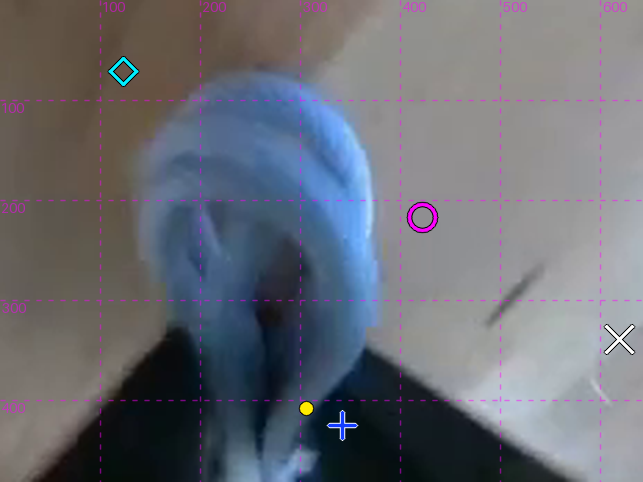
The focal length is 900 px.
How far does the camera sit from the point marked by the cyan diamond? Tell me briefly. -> 7.5 centimetres from the camera.
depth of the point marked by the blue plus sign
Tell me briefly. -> It's 8.7 centimetres away.
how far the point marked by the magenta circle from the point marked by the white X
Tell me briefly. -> The distance is about 3.2 centimetres.
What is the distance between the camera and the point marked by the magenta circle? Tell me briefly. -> Looks like 9.4 centimetres.
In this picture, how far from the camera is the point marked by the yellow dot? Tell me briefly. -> It's about 8.9 centimetres away.
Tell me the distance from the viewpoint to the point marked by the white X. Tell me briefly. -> The depth is 11.1 centimetres.
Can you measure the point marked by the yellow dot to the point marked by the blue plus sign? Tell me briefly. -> It's about 0.4 centimetres.
